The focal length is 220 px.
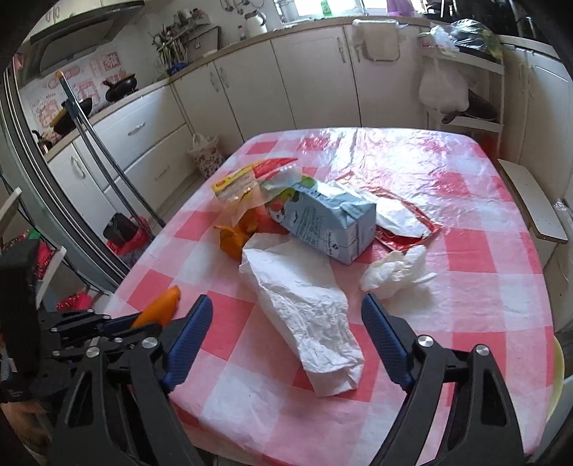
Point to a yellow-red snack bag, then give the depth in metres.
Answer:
(247, 179), 0.257 metres

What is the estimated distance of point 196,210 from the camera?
315 millimetres

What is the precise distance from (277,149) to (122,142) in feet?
3.388

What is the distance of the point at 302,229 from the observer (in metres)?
0.206

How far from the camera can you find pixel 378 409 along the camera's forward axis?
100 millimetres

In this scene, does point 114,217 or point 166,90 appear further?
point 166,90

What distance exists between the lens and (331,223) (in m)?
0.170

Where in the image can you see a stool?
(530, 208)

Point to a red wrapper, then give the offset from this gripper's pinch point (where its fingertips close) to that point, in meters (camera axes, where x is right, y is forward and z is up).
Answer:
[405, 224], offset (0.113, 0.061, 0.051)

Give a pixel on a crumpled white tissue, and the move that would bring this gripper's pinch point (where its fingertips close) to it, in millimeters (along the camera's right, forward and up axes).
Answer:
(398, 271), offset (83, 21, 13)

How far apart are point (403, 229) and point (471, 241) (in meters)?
0.078

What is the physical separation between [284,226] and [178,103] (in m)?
1.470

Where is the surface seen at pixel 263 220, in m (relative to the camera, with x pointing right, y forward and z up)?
(-0.028, 0.256, 0.022)

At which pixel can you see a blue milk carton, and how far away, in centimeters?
(328, 222), 17.4 centimeters

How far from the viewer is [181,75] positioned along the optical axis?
0.977 m

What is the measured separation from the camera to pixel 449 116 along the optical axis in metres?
0.552

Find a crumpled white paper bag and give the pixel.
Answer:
[304,305]

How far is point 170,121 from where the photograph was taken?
1121 mm

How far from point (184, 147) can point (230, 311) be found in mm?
1433

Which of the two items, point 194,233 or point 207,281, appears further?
point 194,233

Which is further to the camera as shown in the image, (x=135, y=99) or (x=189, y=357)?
(x=135, y=99)

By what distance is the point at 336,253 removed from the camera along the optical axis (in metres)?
0.182

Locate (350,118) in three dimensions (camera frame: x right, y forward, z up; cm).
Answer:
(33.0, 98.0, 62.4)
